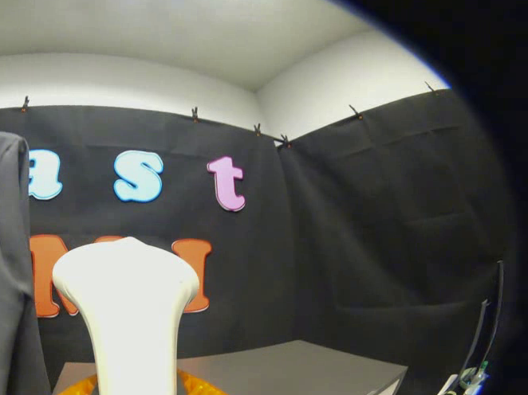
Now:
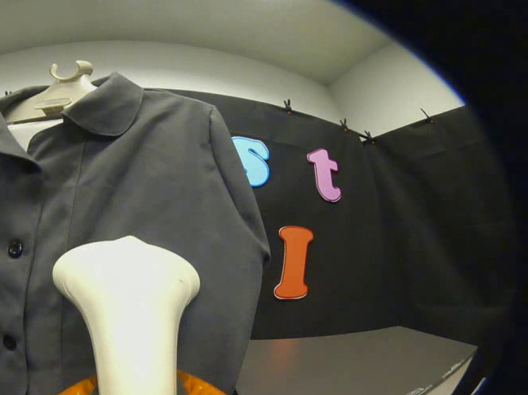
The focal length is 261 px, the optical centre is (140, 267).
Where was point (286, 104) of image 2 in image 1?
[193, 113]
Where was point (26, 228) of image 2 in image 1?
out of view
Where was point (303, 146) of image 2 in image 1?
[204, 155]
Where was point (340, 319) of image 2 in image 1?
[248, 329]
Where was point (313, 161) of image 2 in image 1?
[213, 170]
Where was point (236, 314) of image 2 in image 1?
out of view
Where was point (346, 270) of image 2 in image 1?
[251, 279]
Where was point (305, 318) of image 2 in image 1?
[206, 332]
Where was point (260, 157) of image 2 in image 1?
[153, 170]
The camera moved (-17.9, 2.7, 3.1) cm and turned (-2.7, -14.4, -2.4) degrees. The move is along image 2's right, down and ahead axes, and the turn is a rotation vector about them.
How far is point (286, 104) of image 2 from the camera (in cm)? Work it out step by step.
In image 1: (193, 113)
Lens distortion: too large to triangulate
Estimated depth ≈ 95.8 cm
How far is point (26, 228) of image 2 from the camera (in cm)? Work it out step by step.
In image 1: out of view, so can't triangulate
Estimated depth ≈ 22.7 cm
